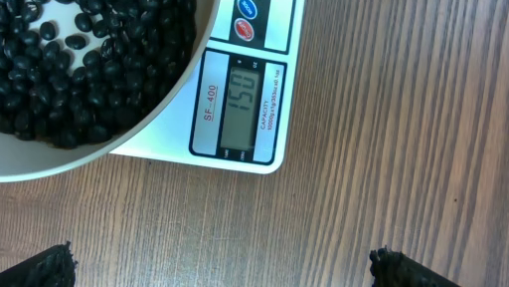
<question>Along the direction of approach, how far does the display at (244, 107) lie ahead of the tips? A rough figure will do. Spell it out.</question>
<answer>Thirteen centimetres.</answer>
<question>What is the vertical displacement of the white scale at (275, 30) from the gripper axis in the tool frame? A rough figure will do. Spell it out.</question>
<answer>Five centimetres up.</answer>
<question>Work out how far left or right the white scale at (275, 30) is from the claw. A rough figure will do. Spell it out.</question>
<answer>Three centimetres to the right.</answer>
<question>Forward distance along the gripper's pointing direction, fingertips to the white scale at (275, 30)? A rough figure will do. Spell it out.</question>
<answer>Fifteen centimetres.</answer>
